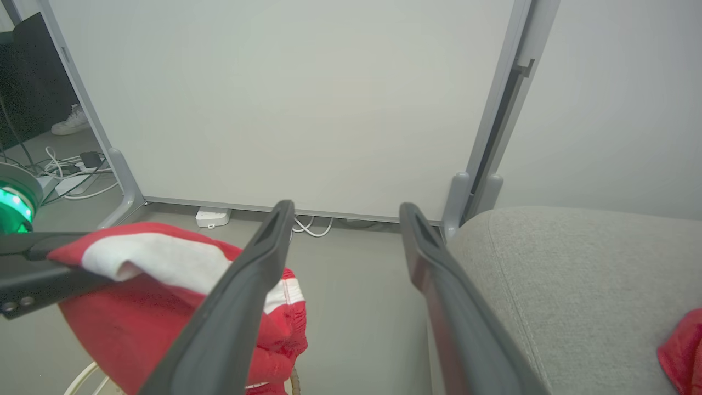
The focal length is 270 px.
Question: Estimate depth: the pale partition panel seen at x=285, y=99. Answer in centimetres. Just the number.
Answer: 60.2

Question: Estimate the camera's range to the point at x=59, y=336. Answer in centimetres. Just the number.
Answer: 54.2

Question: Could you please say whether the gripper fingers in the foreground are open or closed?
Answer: The gripper fingers are open, with a gap between them.

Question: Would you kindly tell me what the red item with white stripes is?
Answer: It is a piece of fabric that looks like clothing.

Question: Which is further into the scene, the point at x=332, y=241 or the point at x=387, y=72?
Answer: point at x=332, y=241

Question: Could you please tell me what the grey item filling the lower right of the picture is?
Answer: A fabric-covered sofa or seat

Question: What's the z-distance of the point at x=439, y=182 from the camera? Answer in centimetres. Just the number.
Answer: 68.1

